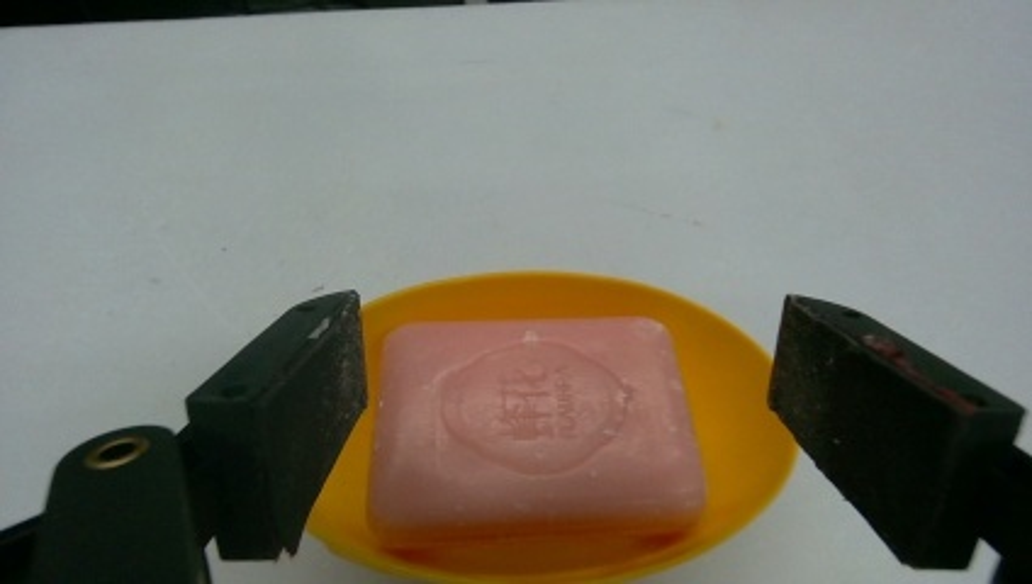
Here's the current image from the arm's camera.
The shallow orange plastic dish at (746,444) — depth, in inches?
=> The shallow orange plastic dish at (746,444) sits about 5.2 in away.
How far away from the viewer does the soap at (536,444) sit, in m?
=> It's roughly 0.119 m from the lens.
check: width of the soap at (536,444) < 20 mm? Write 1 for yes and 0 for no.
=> 0
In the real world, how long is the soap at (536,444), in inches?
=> My estimate is 2.9 in.
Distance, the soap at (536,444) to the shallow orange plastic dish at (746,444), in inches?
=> 2.2 in
